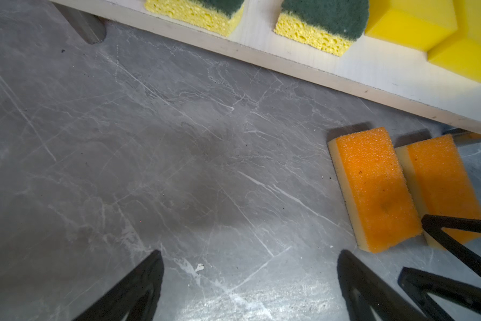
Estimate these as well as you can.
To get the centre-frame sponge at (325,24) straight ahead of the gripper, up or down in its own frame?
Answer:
Up.
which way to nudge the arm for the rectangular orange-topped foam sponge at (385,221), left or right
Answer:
Right.
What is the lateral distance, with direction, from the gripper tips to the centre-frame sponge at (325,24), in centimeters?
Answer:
Right: 5.8cm.
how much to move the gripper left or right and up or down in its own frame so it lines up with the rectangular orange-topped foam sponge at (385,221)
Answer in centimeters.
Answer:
Right: 14.3cm and down: 5.2cm.
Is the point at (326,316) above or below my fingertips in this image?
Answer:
Below.
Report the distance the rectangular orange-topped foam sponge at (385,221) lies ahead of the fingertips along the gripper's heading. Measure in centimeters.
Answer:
7.8cm.
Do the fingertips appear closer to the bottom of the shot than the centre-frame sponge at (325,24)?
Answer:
Yes.
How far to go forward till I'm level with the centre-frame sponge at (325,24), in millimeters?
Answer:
102mm.
